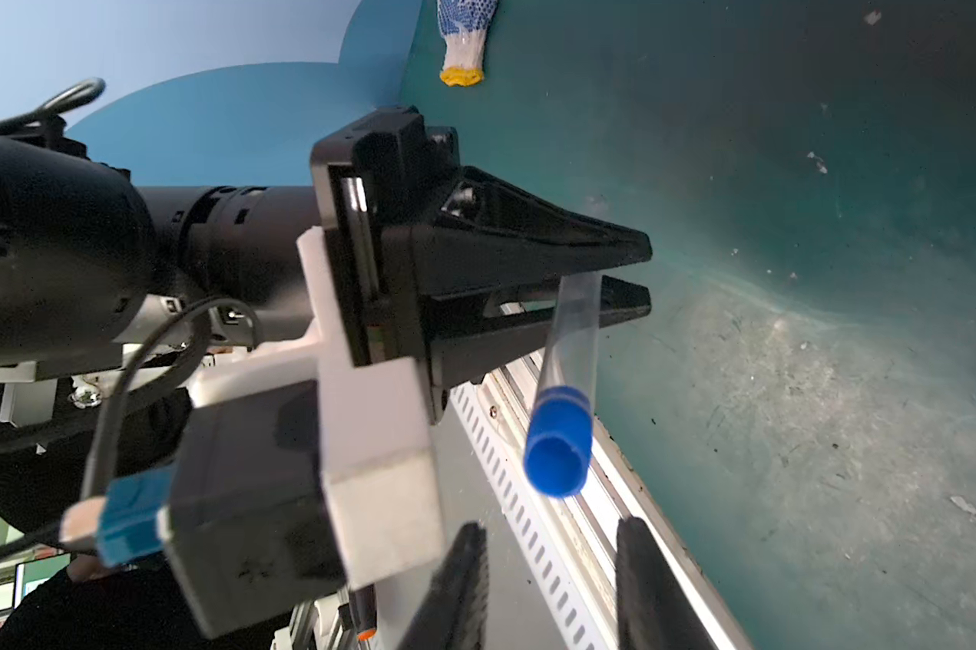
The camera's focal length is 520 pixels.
**Judging by the image, how wide do you think the blue stopper at pixel (557, 450) is in cm?**
1.3

